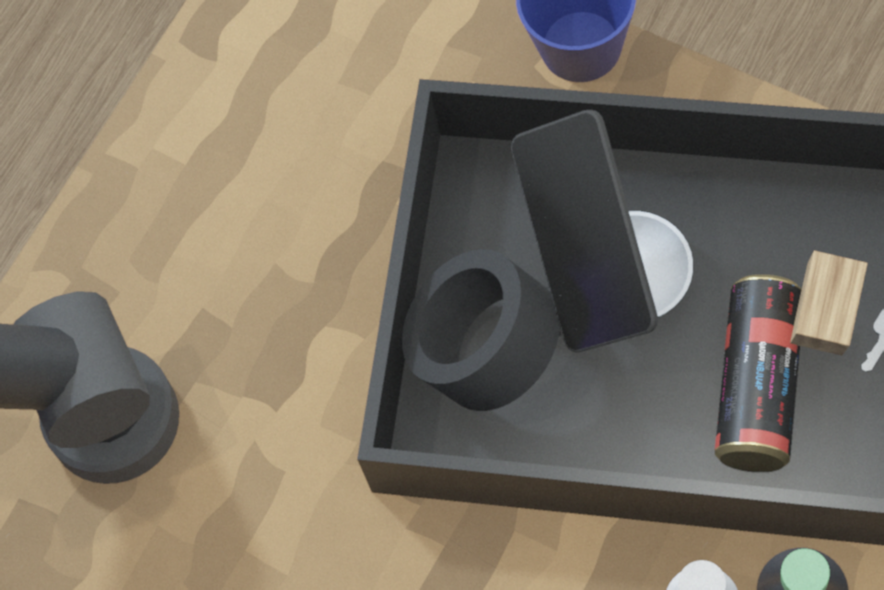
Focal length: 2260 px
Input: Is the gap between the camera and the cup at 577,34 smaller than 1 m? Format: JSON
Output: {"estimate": false}
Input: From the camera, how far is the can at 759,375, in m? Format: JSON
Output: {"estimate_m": 1.59}
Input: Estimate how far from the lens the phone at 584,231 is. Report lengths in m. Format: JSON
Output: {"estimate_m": 1.59}
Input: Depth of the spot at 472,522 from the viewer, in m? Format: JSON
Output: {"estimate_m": 1.63}
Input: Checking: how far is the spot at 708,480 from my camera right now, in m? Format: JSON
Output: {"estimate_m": 1.62}
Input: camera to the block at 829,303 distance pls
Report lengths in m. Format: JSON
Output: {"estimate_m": 1.57}
